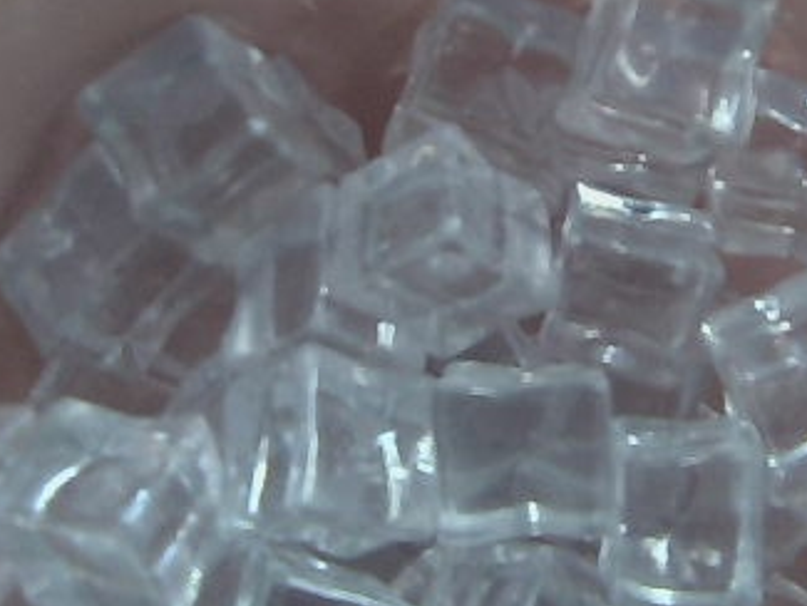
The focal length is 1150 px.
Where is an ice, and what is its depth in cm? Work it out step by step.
Position in the image: (520, 433)
Opposite edges: (438, 452), (609, 448)
Span in pixels = √((609 − 438)² + (452 − 448)²) = 171 px
Actual span ≈ 2.4 cm
Depth = focal length × actual span ÷ span in pixels = 1150 × 2.4 ÷ 171 = 16.1 cm
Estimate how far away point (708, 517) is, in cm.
16.1
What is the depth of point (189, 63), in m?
0.150
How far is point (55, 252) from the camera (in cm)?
15.7
